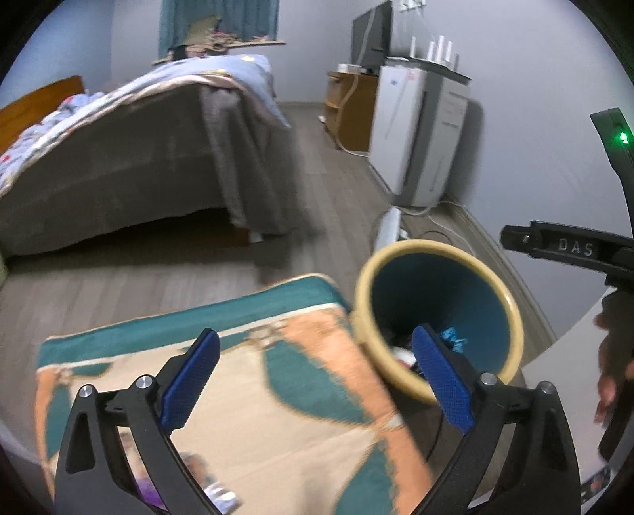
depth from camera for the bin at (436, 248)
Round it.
approximately 36 cm
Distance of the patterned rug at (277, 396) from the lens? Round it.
approximately 22 cm
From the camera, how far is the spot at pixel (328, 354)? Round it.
approximately 25 cm
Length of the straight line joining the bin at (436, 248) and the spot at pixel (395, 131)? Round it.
approximately 68 cm
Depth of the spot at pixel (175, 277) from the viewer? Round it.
approximately 61 cm
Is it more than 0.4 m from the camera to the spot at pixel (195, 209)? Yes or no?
yes
